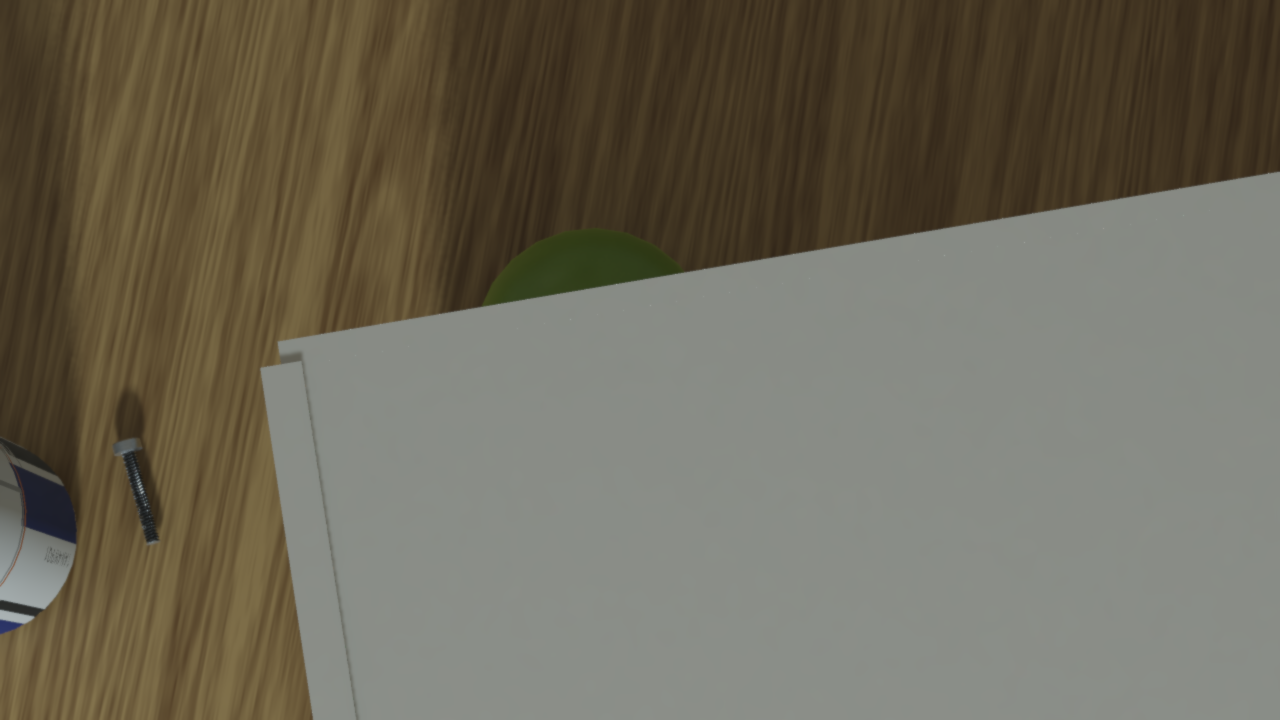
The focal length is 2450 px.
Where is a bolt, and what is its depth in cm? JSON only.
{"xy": [137, 486], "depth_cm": 65.2}
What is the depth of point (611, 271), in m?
0.612
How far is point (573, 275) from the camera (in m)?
0.611
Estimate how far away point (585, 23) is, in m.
0.677
